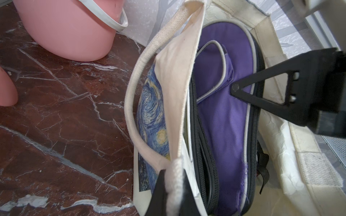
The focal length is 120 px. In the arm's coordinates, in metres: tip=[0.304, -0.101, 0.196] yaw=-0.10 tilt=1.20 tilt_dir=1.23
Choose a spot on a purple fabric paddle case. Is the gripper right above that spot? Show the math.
Purple fabric paddle case: at (221, 122)
Going straight down, the gripper lands at: (118, 193)
Gap right in the image ≈ 0.081 m
Gap up in the image ≈ 0.071 m
Image right, in the arm's axes = (cos(yaw), sin(yaw)) = (cos(-0.10), sin(-0.10)) = (0.995, -0.100)
Image up, in the arm's axes = (-sin(yaw), cos(yaw)) = (0.100, 0.995)
Move = gap right × image right + gap up × image up = 0.081 × (0.995, -0.100) + 0.071 × (0.100, 0.995) = (0.088, 0.063) m
Goal = tip + move = (0.304, -0.101) + (0.088, 0.063) = (0.392, -0.038) m
Distance to move = √(0.088² + 0.063²) = 0.108 m
Lined up (within 0.02 m)? 0.108 ≥ 0.02, so no
